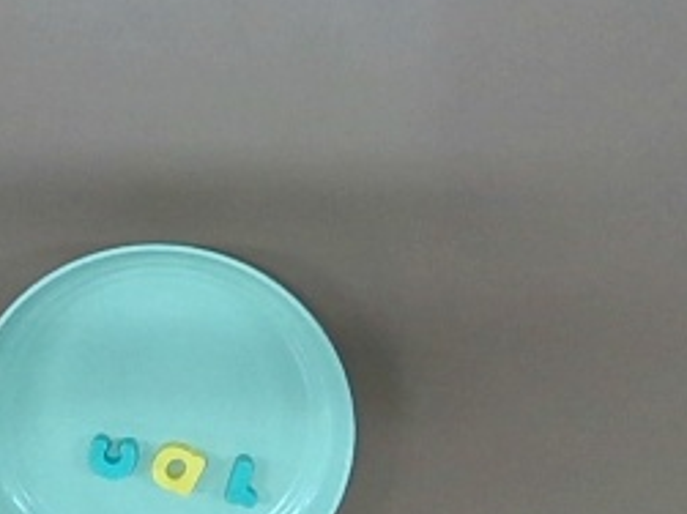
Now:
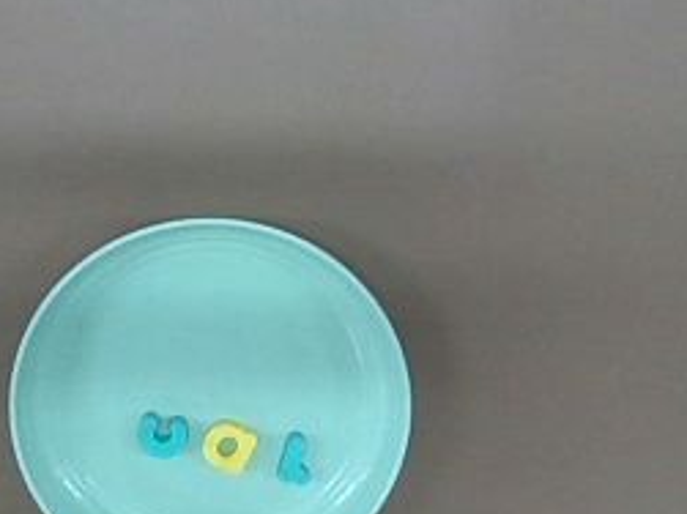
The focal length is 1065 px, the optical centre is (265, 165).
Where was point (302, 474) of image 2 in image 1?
[249, 497]
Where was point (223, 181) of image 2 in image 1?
[173, 209]
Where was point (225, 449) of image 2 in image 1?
[174, 471]
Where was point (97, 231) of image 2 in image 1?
[51, 255]
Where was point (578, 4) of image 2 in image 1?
[520, 40]
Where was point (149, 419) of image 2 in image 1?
[100, 441]
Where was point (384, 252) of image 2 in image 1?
[331, 280]
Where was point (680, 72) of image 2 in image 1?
[618, 107]
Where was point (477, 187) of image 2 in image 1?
[422, 217]
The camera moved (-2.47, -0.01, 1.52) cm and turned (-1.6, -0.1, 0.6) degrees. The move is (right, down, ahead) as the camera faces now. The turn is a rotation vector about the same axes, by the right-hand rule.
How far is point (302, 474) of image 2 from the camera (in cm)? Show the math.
Match in image 1: (249, 497)
Lens distortion: small
Corrected for the turn = (249, 497) rotated by (1.6, 0.1, -0.6) degrees = (254, 465)
Disparity in x = 254 - 302 = -48 px
Pixels from centre = 254 - 265 = -11 px
Depth = (focal length * move right - pixels from centre * move ahead) / disparity = (1065 * (-2.47) - (-11) * 1.52) / (-48) = (-2630.55 - (-16.72)) / (-48) = -2613.83 / (-48) = 54.5 cm
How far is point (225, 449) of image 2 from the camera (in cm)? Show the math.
Match in image 1: (174, 471)
Lens distortion: small
Corrected for the turn = (174, 471) rotated by (1.6, 0.1, -0.6) degrees = (180, 440)
Disparity in x = 180 - 225 = -45 px
Pixels from centre = 180 - 265 = -85 px
Depth = (focal length * move right - pixels from centre * move ahead) / disparity = (1065 * (-2.47) - (-85) * 1.52) / (-45) = (-2630.55 - (-129.2)) / (-45) = -2501.35 / (-45) = 55.6 cm
